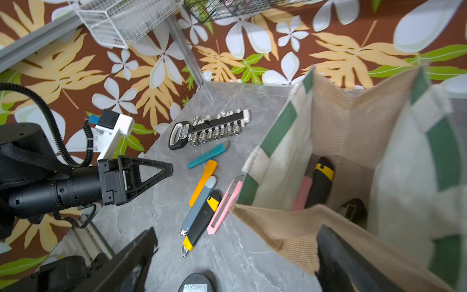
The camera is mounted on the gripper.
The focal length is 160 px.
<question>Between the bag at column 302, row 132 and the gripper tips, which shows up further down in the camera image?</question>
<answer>The gripper tips.</answer>
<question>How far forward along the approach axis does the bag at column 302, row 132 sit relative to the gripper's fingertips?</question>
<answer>Approximately 21.0 centimetres.</answer>
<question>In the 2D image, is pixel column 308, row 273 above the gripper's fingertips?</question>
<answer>No.</answer>
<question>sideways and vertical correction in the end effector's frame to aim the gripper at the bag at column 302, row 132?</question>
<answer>12.2 centimetres to the right and 2.3 centimetres down.</answer>
